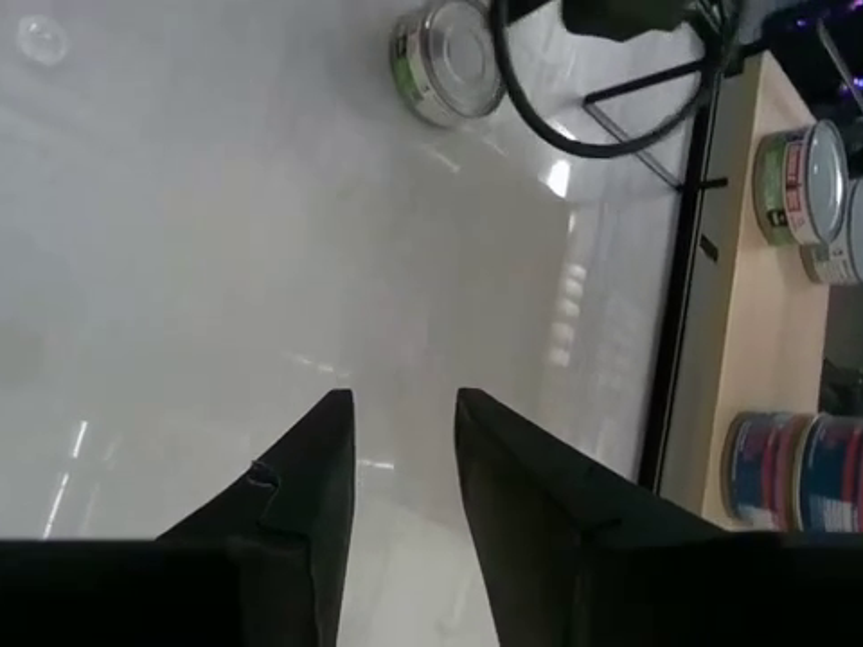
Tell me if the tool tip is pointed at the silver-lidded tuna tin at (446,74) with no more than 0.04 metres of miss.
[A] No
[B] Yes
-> [A]
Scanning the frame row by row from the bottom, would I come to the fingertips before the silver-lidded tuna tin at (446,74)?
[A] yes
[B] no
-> [A]
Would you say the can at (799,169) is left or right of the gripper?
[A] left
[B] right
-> [B]
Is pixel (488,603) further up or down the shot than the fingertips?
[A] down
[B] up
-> [A]
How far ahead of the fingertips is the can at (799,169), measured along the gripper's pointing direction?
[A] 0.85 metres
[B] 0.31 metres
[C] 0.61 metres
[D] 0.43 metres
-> [B]
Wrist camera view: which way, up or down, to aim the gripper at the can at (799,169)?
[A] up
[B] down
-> [A]
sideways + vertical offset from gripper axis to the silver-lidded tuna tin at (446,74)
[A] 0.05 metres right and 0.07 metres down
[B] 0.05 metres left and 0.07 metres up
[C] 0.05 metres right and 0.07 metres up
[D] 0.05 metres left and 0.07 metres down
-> [C]
